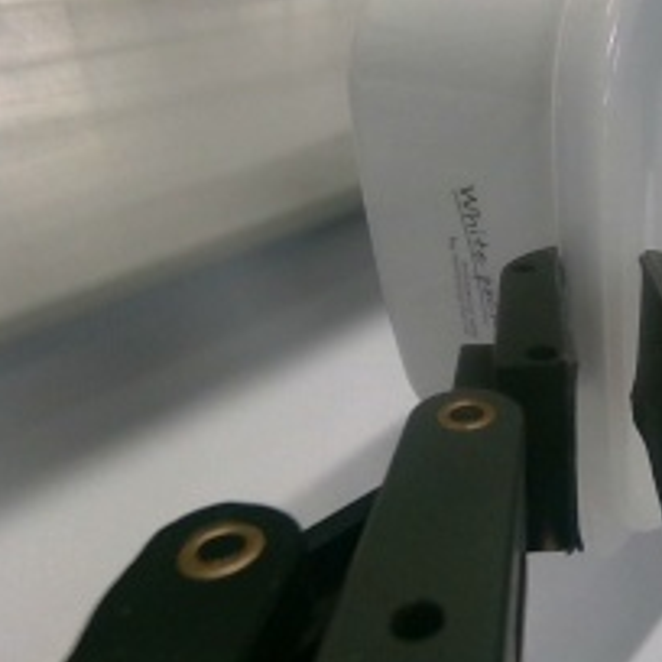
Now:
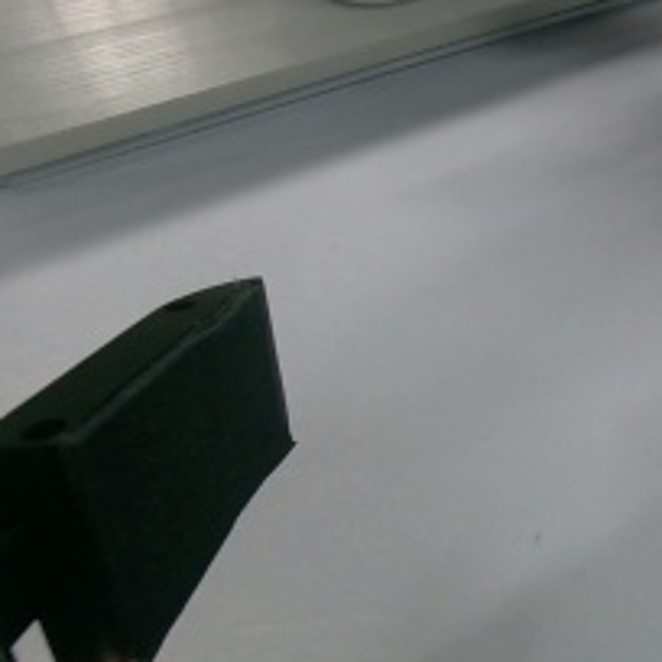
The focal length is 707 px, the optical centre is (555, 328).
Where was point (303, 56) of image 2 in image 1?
[57, 280]
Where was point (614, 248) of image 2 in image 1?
hidden
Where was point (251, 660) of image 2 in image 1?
out of view
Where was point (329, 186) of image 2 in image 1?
[88, 516]
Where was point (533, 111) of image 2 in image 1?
[385, 351]
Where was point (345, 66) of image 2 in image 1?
[124, 287]
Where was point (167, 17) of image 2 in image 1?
out of view
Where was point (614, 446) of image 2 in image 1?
out of view
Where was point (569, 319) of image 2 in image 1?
out of view
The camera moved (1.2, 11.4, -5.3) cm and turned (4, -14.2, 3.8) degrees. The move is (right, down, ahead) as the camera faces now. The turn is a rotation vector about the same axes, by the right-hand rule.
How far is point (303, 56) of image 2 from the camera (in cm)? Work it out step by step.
In image 1: (57, 280)
Lens distortion: small
Corrected for the turn = (57, 280) rotated by (-4, 14.2, -3.8) degrees = (284, 356)
Shift in y = 356 - 56 = 300 px
Pixels from centre = 356 - 328 = 28 px
Depth = (focal length * move down - pixels from centre * move ahead) / shift = (707 * 11.4 - 28 * (-5.3)) / 300 = (8059.8 - (-148.4)) / 300 = 8208.2 / 300 = 27.4 cm
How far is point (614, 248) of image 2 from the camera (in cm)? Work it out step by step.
In image 1: hidden, so can't triangulate
Depth by eye ~ 23.2 cm
